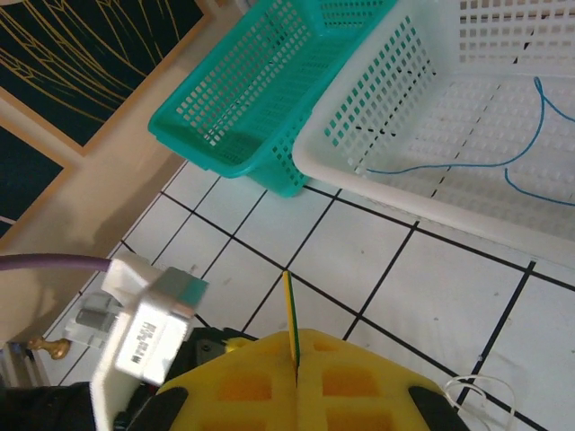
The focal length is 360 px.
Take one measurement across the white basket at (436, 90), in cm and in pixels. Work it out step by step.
Actual size ~ 22.0 cm
Opposite edges: (300, 133), (534, 133)
Apparent size = 534 - 300 = 234 px
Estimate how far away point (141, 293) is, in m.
0.157
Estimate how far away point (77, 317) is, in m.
0.477
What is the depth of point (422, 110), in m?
0.399
